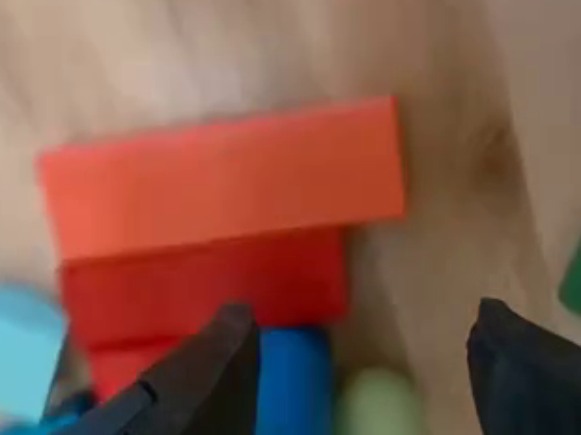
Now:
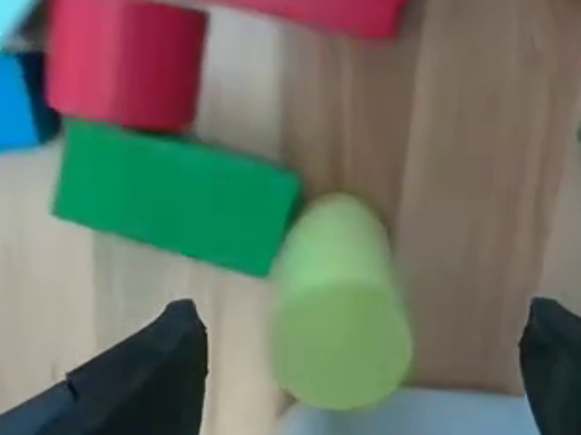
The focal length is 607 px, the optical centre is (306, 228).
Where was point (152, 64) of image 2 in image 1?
hidden
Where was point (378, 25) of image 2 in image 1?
[336, 296]
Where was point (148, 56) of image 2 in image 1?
hidden
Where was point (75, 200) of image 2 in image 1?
out of view
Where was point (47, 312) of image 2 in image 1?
out of view
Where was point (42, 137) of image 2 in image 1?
out of view
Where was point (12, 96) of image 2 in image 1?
out of view
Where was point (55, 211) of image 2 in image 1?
out of view
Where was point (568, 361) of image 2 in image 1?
on the gripper
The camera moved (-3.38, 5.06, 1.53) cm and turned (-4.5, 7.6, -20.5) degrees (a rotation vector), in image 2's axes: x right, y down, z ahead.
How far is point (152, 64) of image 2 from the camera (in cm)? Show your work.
Same point in image 1: hidden, so can't triangulate
Depth: about 14.3 cm
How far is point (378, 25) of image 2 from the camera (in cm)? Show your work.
Same point in image 1: (336, 296)
Lens distortion: small
Corrected for the turn = (336, 296) rotated by (4.5, -7.6, 20.5) degrees = (240, 241)
Parallax in y = 241 - 25 = 216 px
Pixels from centre = 241 - 228 = 13 px
Depth = (focal length * move down - pixels from centre * move ahead) / parallax = (607 * 5.06 - 13 * 1.53) / 216 = (3071.42 - 19.89) / 216 = 3051.53 / 216 = 14.1 cm
